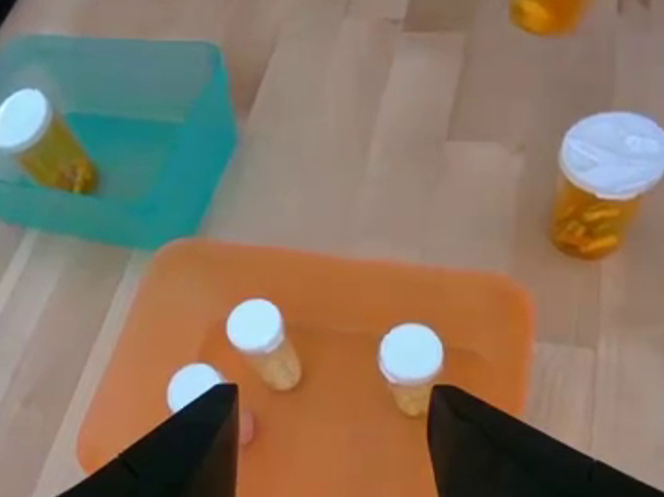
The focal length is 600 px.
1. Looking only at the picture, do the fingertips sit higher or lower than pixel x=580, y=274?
Lower
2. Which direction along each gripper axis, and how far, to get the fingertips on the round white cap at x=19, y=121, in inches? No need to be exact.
7 to the left / 2 up / 12 forward
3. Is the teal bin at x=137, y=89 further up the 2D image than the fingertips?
Yes
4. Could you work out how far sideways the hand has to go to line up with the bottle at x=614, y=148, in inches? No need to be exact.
6 to the right
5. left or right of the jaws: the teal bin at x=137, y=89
left
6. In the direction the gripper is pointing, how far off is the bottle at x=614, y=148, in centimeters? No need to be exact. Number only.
19
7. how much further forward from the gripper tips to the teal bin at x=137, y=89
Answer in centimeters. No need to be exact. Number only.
37
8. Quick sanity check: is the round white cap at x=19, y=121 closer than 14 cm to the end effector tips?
No
